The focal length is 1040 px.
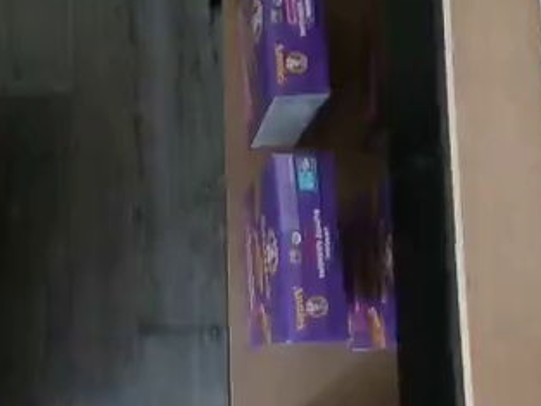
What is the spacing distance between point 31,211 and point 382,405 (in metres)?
0.39

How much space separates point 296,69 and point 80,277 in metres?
0.36

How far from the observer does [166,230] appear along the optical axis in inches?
41.10

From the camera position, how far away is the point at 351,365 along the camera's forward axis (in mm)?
969

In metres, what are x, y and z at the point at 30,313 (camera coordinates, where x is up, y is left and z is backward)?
(-0.109, 0.236, -1.011)

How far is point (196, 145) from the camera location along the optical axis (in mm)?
1063

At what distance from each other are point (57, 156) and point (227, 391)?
0.29 m

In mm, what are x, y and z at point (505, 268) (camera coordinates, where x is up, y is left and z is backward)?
(-19, -69, -316)

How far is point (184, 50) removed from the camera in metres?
1.08

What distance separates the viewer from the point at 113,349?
40.02 inches

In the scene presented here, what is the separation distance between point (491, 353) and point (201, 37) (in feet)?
2.67

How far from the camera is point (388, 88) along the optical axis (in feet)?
1.25

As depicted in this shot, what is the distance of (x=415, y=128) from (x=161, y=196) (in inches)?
28.04

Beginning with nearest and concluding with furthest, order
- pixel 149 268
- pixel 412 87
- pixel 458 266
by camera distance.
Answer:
pixel 458 266
pixel 412 87
pixel 149 268

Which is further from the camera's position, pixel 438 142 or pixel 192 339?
pixel 192 339

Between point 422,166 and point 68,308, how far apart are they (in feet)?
2.37

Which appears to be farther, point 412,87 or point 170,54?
point 170,54

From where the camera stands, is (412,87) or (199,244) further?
(199,244)

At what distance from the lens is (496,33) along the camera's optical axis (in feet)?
1.07

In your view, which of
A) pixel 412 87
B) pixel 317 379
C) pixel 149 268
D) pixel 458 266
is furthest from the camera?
pixel 149 268

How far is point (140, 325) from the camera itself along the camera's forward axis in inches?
40.33

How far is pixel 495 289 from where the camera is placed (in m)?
0.32

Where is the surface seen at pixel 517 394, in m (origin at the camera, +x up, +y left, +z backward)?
(-0.055, -0.071, -0.310)
